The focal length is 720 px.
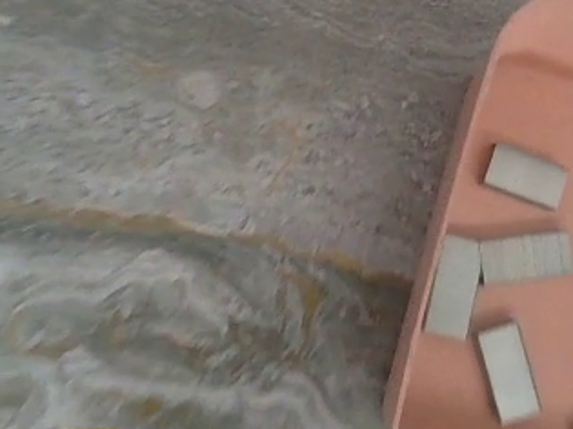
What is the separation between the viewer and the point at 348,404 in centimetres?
19.6

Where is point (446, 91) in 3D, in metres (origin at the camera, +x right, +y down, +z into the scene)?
(0.046, -0.035, 0.199)

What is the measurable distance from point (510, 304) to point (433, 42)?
7.8 centimetres

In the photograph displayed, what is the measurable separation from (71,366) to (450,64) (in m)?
0.13

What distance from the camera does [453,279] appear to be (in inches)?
7.54

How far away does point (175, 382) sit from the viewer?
7.64 inches

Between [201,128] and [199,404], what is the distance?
7.3 centimetres

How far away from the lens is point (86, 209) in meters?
0.20

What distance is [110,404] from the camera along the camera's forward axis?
0.634 ft

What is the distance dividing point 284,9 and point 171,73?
0.115ft

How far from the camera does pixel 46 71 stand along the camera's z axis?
195mm

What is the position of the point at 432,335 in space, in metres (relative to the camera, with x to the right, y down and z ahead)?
(0.040, 0.033, 0.193)

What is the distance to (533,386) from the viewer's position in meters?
0.19

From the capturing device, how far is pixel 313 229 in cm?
19.7

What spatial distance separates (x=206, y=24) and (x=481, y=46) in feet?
0.25

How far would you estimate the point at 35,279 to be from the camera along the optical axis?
194mm

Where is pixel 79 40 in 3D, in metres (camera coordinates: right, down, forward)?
(-0.053, -0.045, 0.196)
